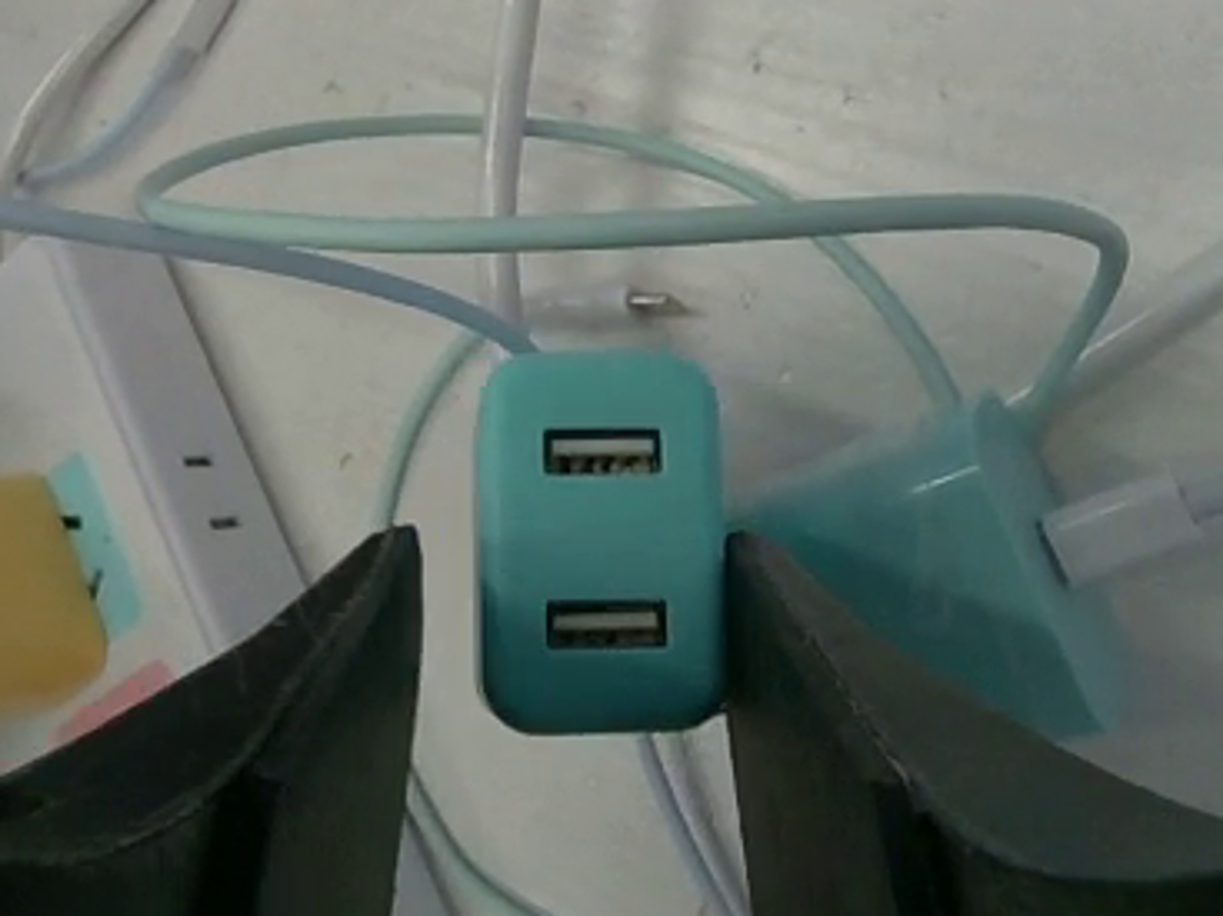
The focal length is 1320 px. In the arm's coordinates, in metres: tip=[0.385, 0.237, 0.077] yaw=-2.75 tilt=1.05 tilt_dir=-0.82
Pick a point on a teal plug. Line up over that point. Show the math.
Teal plug: at (598, 531)
Spot straight below the gripper: (567, 564)
Gap right in the image ≈ 0.011 m
Gap up in the image ≈ 0.004 m
Image right, in the arm's axes = (cos(yaw), sin(yaw)) = (cos(-2.75), sin(-2.75)) = (-0.924, -0.382)
Image up, in the arm's axes = (-sin(yaw), cos(yaw)) = (0.382, -0.924)
Move = gap right × image right + gap up × image up = 0.011 × (-0.924, -0.382) + 0.004 × (0.382, -0.924) = (-0.009, -0.008) m
New position = tip + move = (0.385, 0.237) + (-0.009, -0.008) = (0.376, 0.229) m
Distance to move = √((-0.009)² + (-0.008)²) = 0.012 m
Lined up before moving (within 0.02 m)? 0.012 < 0.02, so yes
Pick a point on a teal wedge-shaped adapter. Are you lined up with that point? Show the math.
Teal wedge-shaped adapter: at (951, 567)
Spot straight below the gripper: (567, 564)
Gap right in the image ≈ 0.036 m
Gap up in the image ≈ 0.000 m
Image right, in the arm's axes = (cos(yaw), sin(yaw)) = (cos(-2.75), sin(-2.75)) = (-0.924, -0.382)
Image up, in the arm's axes = (-sin(yaw), cos(yaw)) = (0.382, -0.924)
Move = gap right × image right + gap up × image up = 0.036 × (-0.924, -0.382) + 0.000 × (0.382, -0.924) = (-0.033, -0.014) m
New position = tip + move = (0.385, 0.237) + (-0.033, -0.014) = (0.352, 0.223) m
Distance to move = √((-0.033)² + (-0.014)²) = 0.036 m
Lined up (within 0.02 m)? 0.036 ≥ 0.02, so no
